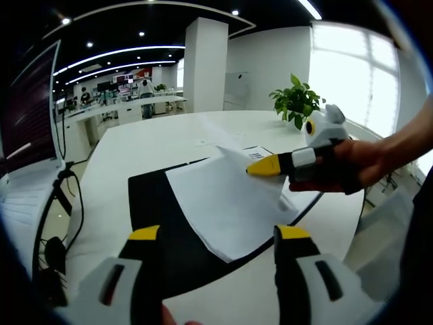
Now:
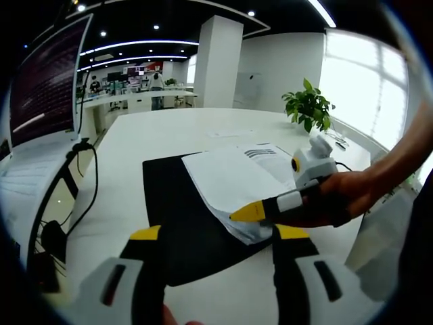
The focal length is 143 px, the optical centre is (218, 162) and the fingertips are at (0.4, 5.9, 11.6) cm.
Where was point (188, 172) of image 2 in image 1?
[171, 188]
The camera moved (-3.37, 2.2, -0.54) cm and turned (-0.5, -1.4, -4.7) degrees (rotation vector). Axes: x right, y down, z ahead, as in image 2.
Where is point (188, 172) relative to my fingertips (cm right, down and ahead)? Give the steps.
Match in image 1: (171, 188)
Lens distortion: too large to triangulate
Estimated depth ≈ 34.2 cm
Right of the camera ≈ -7.3 cm
Down from the camera ≈ 2.3 cm
Offset = (right, down, depth) - fingertips = (-7.3, 2.3, 34.2) - (0.4, 5.9, 11.6) = (-7.7, -3.6, 22.6) cm
If I closed now, would that point be between the fingertips? no
